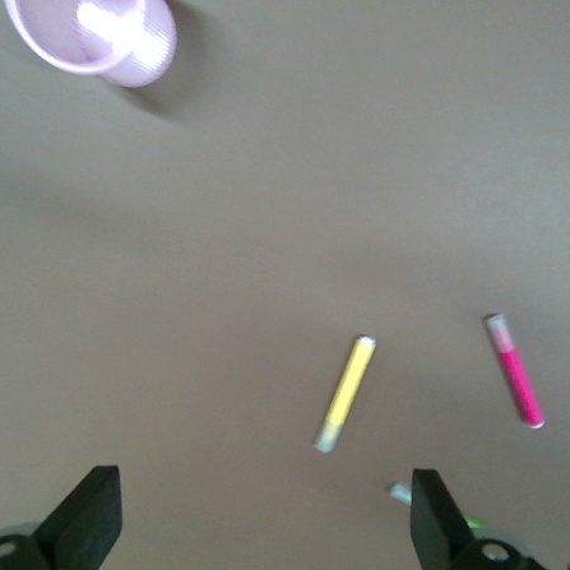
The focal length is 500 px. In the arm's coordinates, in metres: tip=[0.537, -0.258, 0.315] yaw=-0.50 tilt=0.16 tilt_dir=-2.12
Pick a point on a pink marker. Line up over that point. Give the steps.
Pink marker: pixel (496, 325)
Where the gripper would land: (289, 293)
Offset right in the picture ≈ 0.200 m
Offset up in the picture ≈ -0.036 m
Picture right, in the arm's axes = (cos(yaw), sin(yaw)) = (cos(-0.50), sin(-0.50)) = (0.878, -0.479)
Picture up, in the arm's axes = (-sin(yaw), cos(yaw)) = (0.479, 0.878)
Move = offset right * picture right + offset up * picture up = 0.200 * (0.878, -0.479) + (-0.036) * (0.479, 0.878) = (0.158, -0.127) m
Goal = tip + move = (0.537, -0.258) + (0.158, -0.127) = (0.695, -0.385) m
Length of the move = sqrt(0.158^2 + (-0.127)^2) = 0.203 m
Lined up to begin with (within 0.02 m)? 0.203 >= 0.02, so no
